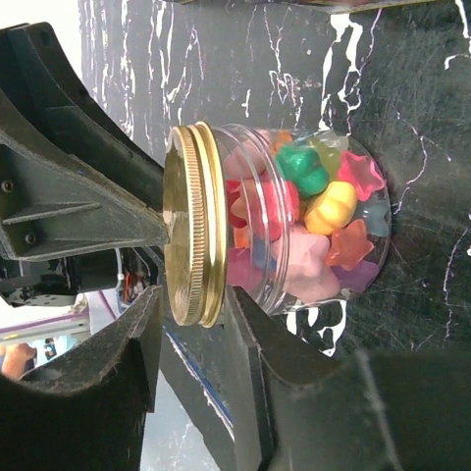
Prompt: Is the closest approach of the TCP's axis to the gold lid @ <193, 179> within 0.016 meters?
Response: no

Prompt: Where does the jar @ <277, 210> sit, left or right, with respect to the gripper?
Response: right

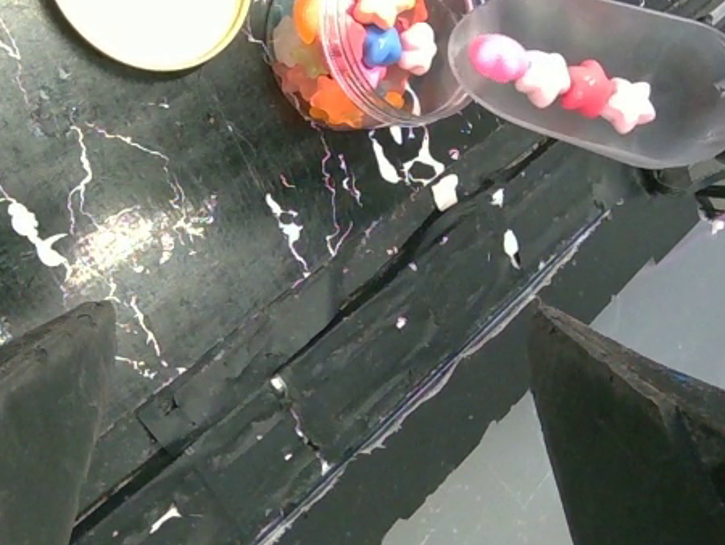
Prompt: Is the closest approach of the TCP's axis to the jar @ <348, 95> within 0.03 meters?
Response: no

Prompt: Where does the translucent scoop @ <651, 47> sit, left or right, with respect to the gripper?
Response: right

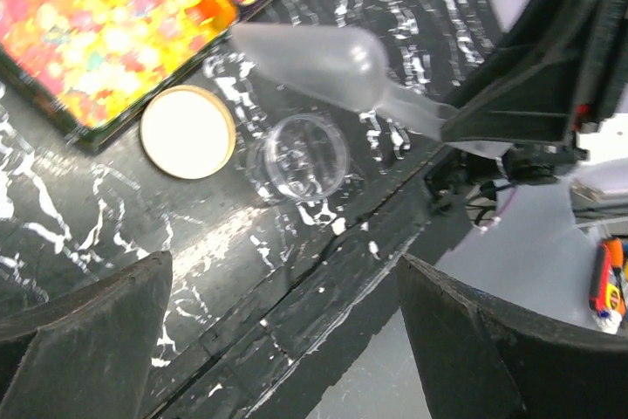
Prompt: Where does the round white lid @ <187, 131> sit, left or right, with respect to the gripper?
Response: left

